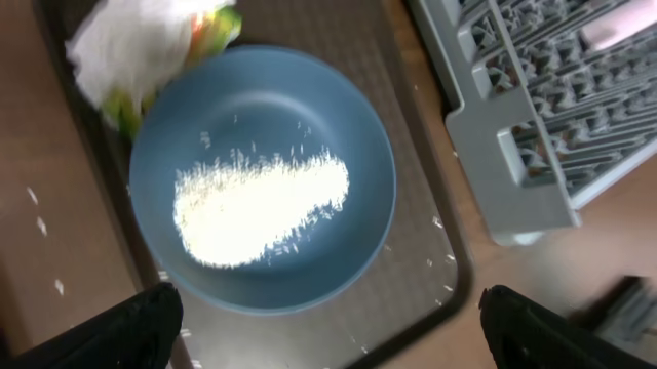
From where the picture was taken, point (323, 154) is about 31.6 centimeters away.
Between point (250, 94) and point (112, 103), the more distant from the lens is point (250, 94).
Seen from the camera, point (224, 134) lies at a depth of 28.4 centimeters.
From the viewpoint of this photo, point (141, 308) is 8.1 centimeters away.
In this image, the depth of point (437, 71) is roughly 39.0 centimeters.
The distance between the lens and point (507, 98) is 31.8 centimeters.
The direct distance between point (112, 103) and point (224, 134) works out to 8.3 centimeters.
